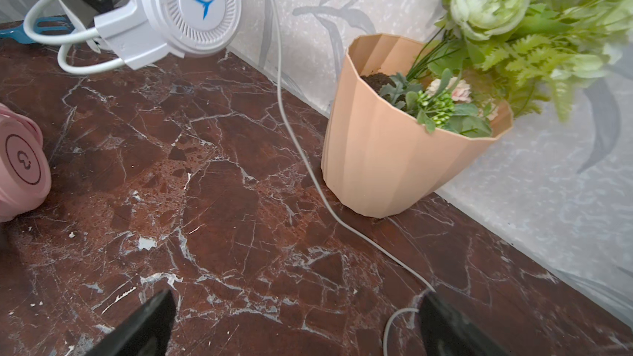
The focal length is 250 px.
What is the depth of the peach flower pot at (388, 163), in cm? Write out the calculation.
Actual size ≈ 15.9 cm
Opposite edges: (336, 91), (455, 175)
Size in the image = √((455 - 336)² + (175 - 91)²) = 146 px
Distance = focal length × actual size / size in the image = 250 × 15.9 / 146 = 27.2 cm
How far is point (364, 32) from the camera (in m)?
0.436
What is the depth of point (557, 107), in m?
0.164
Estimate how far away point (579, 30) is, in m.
0.220
